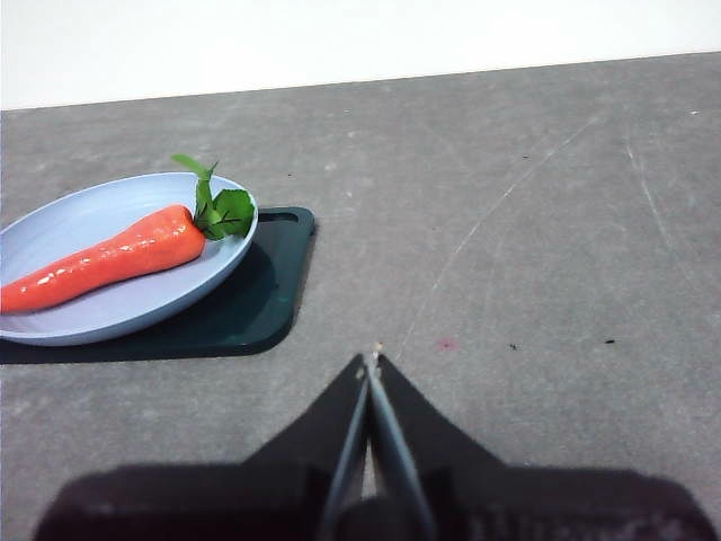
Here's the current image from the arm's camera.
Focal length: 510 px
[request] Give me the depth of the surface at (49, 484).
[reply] 10 inches.
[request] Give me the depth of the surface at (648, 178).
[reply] 16 inches.
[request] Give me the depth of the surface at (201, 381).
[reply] 11 inches.
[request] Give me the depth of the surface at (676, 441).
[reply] 9 inches.
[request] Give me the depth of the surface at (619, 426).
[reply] 9 inches.
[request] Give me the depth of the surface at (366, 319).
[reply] 12 inches.
